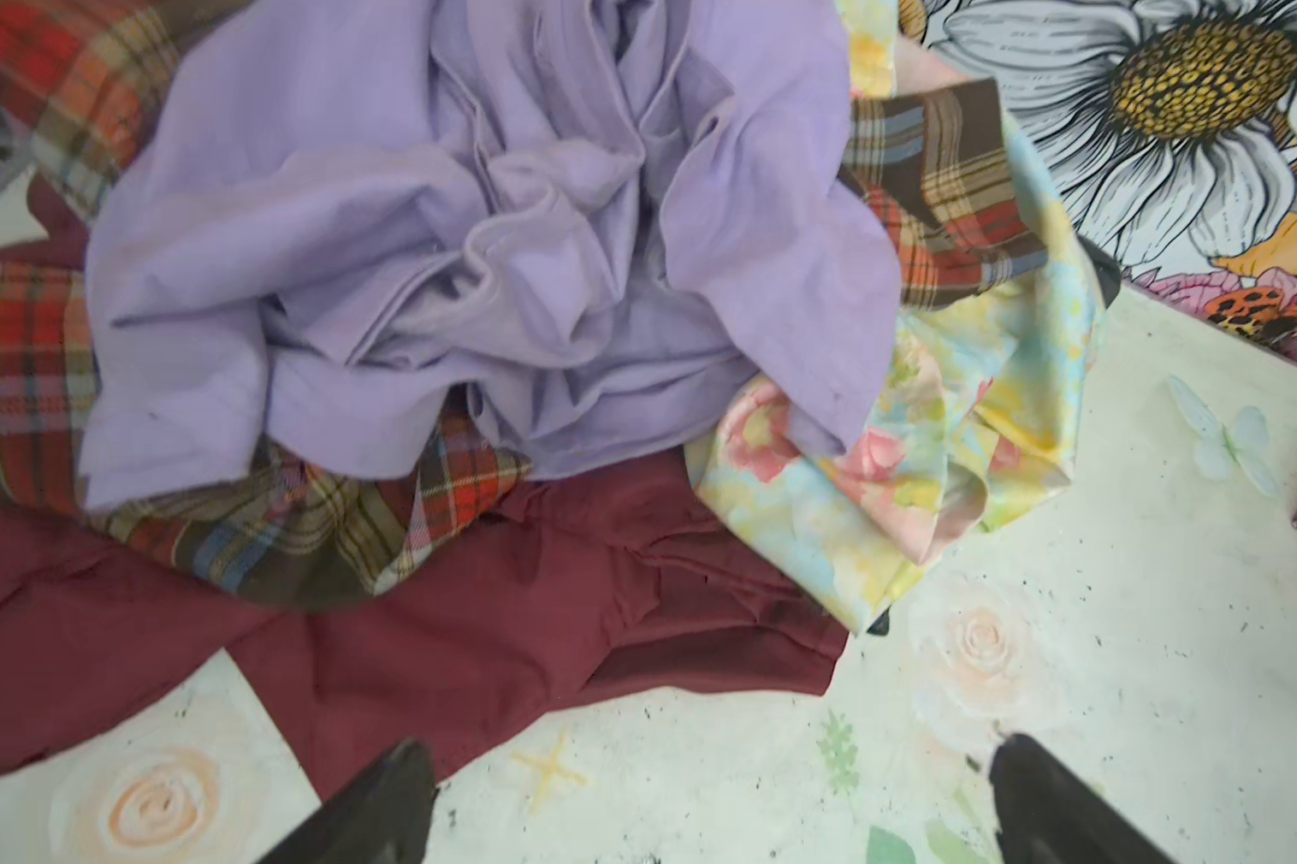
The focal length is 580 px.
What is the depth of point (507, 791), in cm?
24.3
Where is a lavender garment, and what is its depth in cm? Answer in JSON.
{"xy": [488, 170], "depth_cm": 17.7}
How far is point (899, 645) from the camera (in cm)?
31.9
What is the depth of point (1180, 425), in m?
0.46
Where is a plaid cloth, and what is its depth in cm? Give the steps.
Location: (927, 162)
Edges: (907, 96), (968, 296)
Span in the image = √((968 − 907)² + (296 − 96)²) = 209 px
Physical span ≈ 10.0 cm
Depth = focal length × physical span / span in the image = 580 × 10.0 / 209 = 27.8 cm
